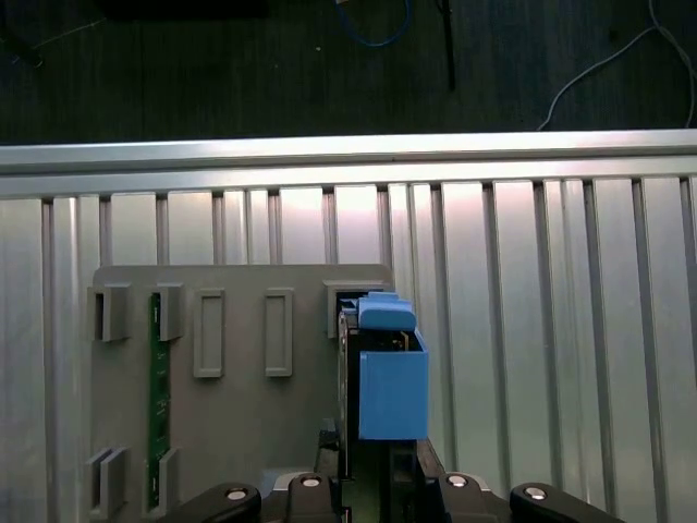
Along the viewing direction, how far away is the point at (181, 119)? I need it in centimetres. 110.4 centimetres
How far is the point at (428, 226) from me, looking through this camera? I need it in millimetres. 318 millimetres
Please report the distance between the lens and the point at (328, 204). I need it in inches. 12.5 inches
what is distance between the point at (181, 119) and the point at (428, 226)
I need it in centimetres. 99.1 centimetres
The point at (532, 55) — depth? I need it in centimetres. 120.1 centimetres
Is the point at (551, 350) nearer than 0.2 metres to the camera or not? no
